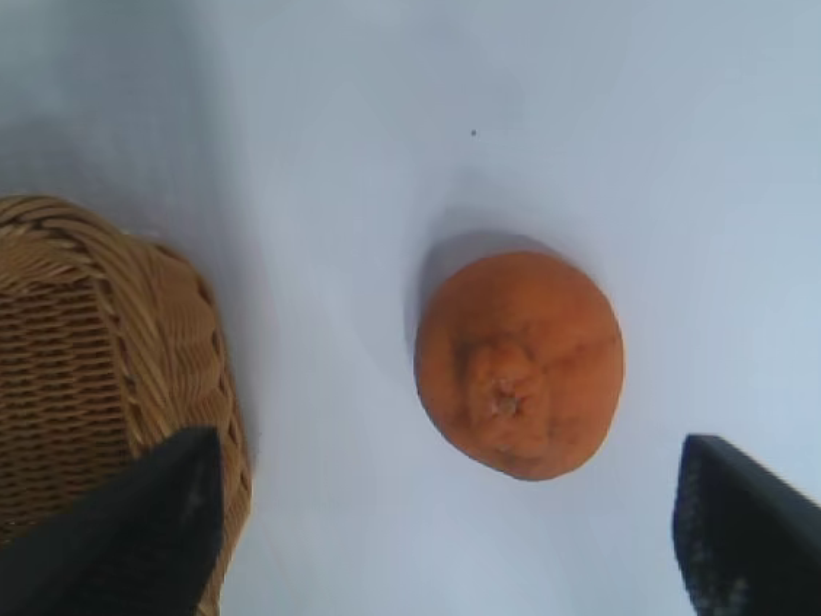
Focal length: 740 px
The orange at pixel column 518, row 361 sits 256 mm from the camera.
A grasp on the orange at pixel column 518, row 361 requires a jaw opening of about 78 mm.
